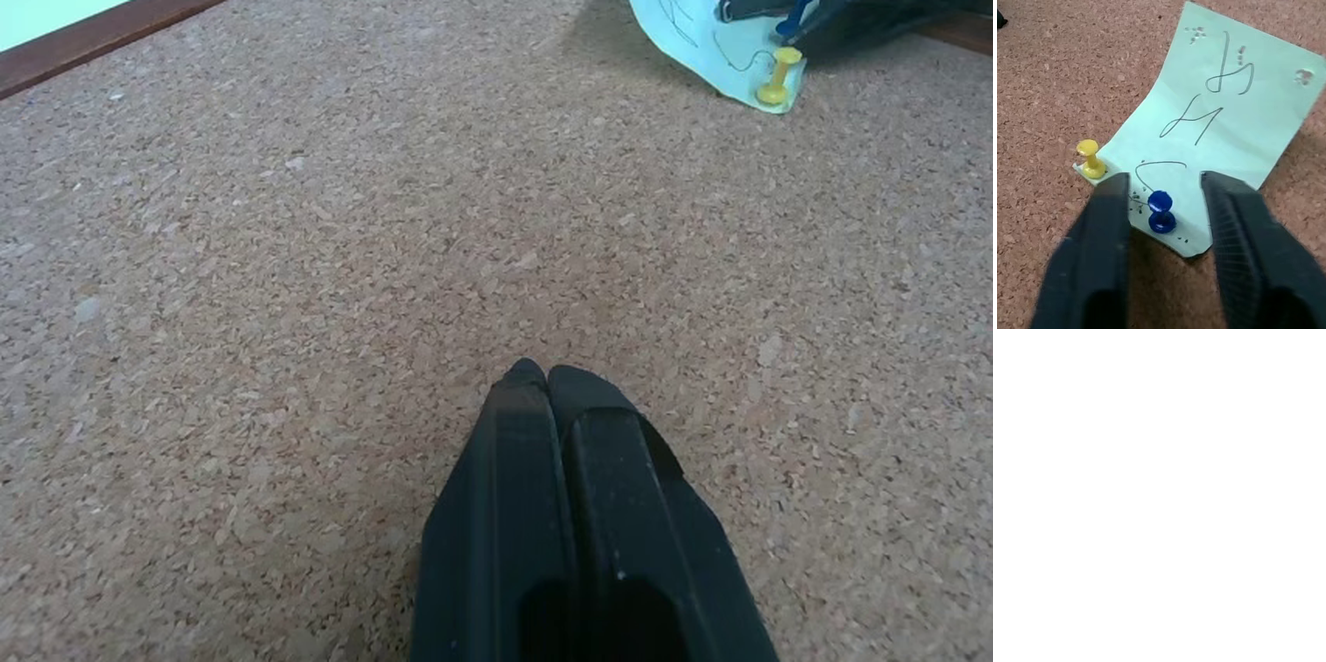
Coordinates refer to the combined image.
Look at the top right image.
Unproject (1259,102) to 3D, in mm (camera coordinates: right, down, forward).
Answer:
(30, -19, 109)

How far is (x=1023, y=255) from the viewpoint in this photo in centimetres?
10.0

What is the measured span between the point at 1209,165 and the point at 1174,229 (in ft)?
0.08

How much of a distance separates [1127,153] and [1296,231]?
58mm

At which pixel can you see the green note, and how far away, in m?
[1227,121], 0.115 m

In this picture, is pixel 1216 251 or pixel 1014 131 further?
pixel 1014 131

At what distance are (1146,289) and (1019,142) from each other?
7.1 centimetres

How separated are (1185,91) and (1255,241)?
6.9cm

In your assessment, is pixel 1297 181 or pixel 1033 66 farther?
pixel 1033 66

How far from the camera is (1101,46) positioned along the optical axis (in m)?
0.16

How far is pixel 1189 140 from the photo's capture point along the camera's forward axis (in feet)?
0.39

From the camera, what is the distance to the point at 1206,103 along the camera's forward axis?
0.12 m

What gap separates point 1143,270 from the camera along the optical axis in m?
0.10

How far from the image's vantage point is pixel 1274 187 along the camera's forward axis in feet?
0.37

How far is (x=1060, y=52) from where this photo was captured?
0.15 m

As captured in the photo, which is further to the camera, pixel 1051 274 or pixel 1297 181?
pixel 1297 181

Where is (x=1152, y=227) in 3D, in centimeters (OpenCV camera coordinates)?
(-0.3, 1.8, 10.1)

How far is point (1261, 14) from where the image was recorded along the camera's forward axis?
16.6 centimetres
